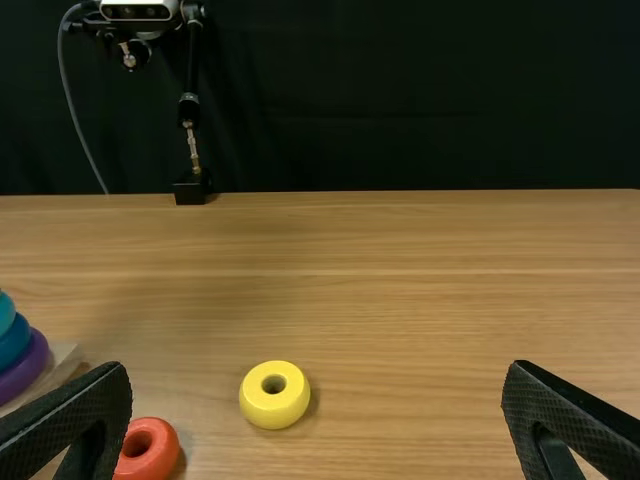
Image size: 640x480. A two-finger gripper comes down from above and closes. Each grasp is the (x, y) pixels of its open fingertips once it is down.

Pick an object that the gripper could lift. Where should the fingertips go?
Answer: [[226, 410], [325, 393]]

